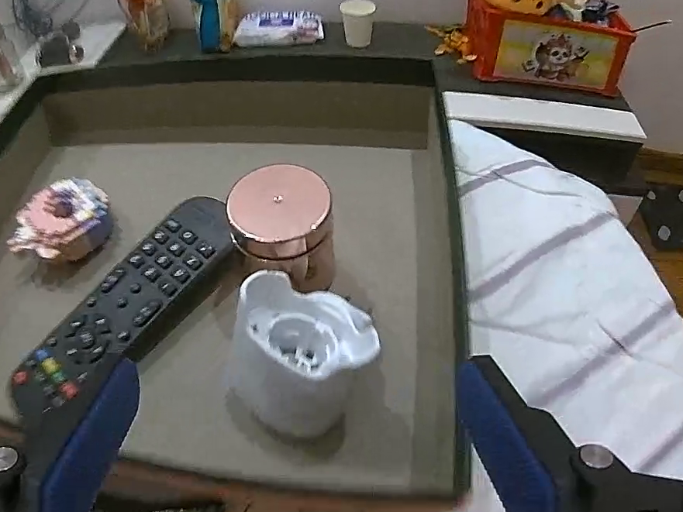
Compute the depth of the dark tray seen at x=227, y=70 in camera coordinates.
28.6 cm

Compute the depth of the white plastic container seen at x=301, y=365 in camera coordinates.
16.5 cm

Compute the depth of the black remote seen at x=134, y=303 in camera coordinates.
22.2 cm

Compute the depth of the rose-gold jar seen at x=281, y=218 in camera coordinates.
19.8 cm

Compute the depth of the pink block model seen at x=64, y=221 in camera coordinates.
24.6 cm

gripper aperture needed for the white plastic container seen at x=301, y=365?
4.9 cm

